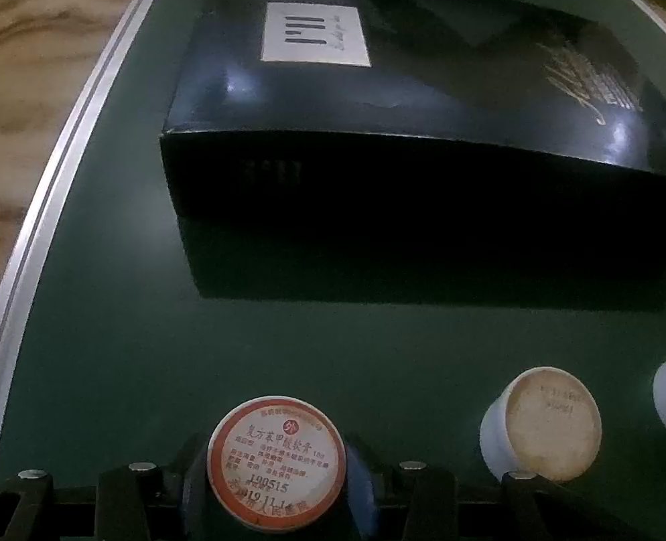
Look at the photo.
Seen from the camera, the point at (157, 440) lies at a depth of 153 mm.
Comparing the point at (17, 125) and the point at (294, 363), the more distant object is the point at (17, 125).
In this image, the depth of the point at (124, 195) is roughly 212 mm.
Looking at the point at (118, 154) and the point at (271, 507), the camera sits closer to the point at (271, 507).
Measured in 3D, the distance from the point at (118, 154) to the point at (294, 363) is 140 mm.
Relative to the camera, the point at (608, 331) sits at a depth of 196 mm.
As the crow flies, the point at (17, 125) to the point at (124, 195) is 126 mm.
